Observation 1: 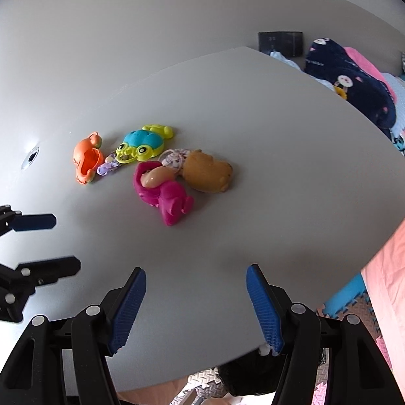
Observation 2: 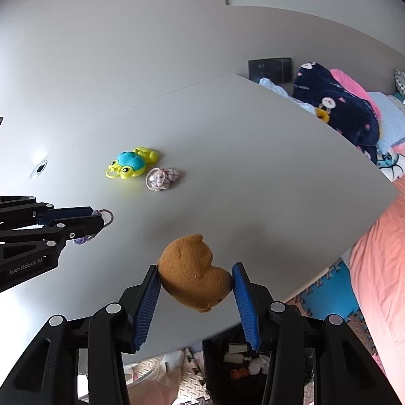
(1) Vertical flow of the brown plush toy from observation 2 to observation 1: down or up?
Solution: up
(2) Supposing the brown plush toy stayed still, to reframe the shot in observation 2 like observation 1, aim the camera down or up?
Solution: down
